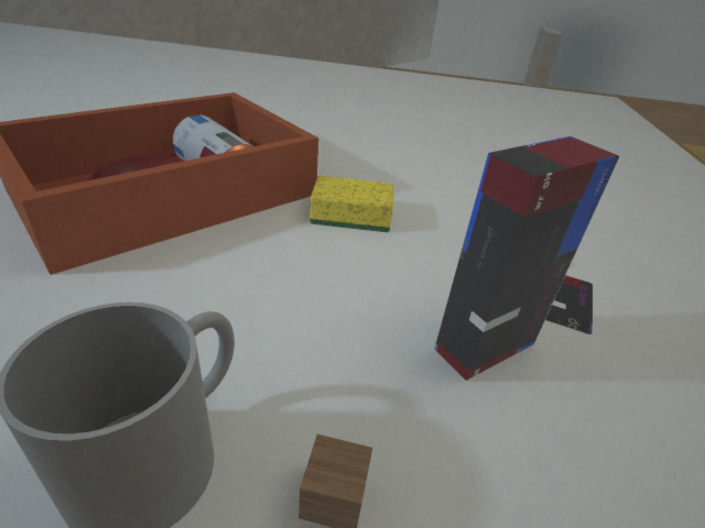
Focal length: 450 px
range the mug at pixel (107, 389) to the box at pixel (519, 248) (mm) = 268
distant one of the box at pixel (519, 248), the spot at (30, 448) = box at pixel (519, 248)
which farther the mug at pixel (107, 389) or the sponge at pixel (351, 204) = sponge
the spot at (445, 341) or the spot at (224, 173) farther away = spot at (224, 173)
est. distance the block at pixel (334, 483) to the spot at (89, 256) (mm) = 323
